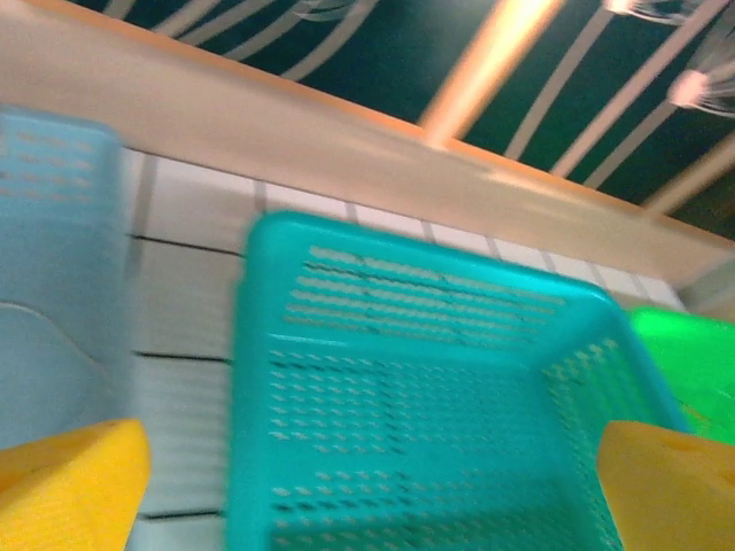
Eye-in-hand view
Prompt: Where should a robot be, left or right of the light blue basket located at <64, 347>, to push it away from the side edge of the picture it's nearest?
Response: Left

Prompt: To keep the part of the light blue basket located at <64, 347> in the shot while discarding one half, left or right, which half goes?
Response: Right

